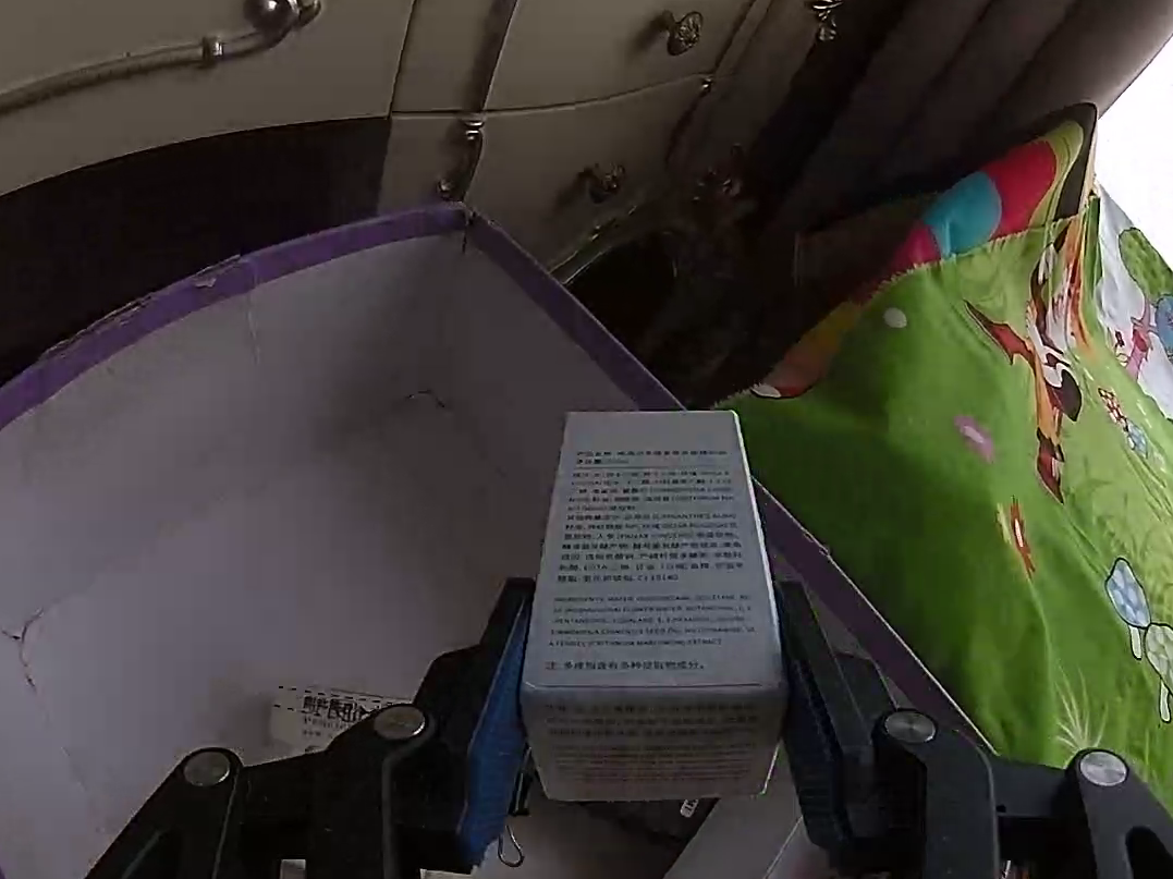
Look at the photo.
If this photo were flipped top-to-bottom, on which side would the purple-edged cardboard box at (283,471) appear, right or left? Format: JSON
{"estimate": "left"}
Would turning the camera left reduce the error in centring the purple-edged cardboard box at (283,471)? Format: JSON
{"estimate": "yes"}
